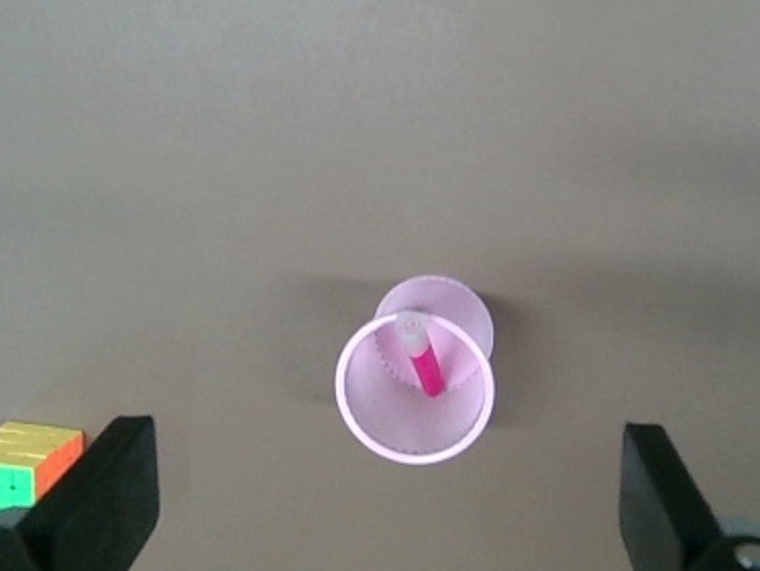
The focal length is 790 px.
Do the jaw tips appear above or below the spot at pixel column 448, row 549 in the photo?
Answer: above
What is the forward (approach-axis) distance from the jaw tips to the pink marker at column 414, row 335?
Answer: 26.7cm
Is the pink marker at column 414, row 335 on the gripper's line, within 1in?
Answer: no
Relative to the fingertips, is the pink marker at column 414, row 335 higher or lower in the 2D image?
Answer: higher
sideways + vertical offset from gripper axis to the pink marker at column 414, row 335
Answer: left by 0.4cm / down by 5.1cm
